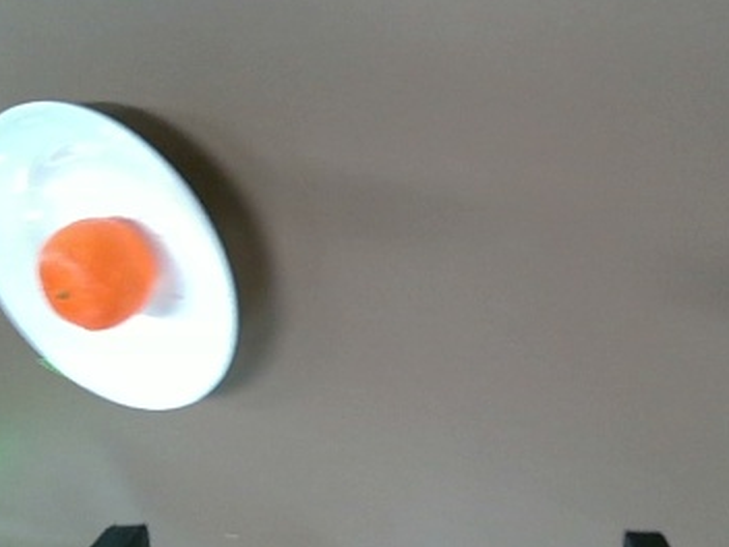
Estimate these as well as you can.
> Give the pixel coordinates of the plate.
(x=175, y=359)
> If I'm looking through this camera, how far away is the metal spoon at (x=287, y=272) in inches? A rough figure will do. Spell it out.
Not in the image.
